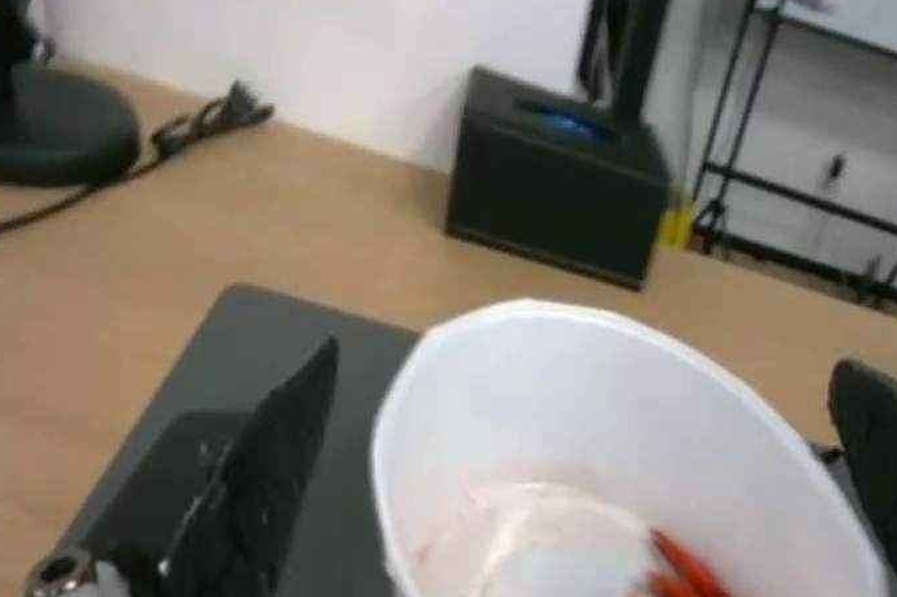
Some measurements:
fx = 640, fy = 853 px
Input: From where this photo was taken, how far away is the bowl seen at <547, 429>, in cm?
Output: The bowl seen at <547, 429> sits about 38.0 cm away.
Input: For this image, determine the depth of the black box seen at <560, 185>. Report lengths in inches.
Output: The camera is 23.4 in from the black box seen at <560, 185>.
